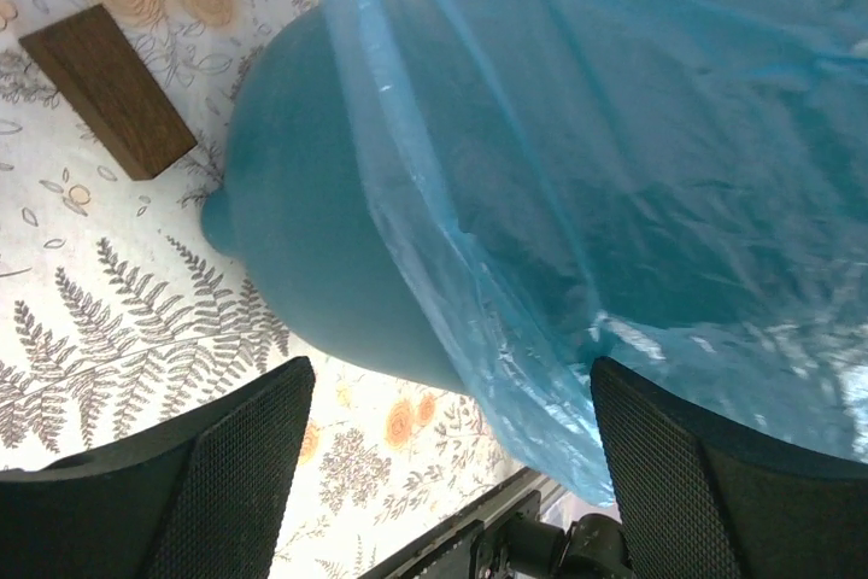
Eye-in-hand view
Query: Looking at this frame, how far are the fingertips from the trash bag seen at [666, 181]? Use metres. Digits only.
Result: 0.074
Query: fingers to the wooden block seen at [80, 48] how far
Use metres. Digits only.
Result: 0.179
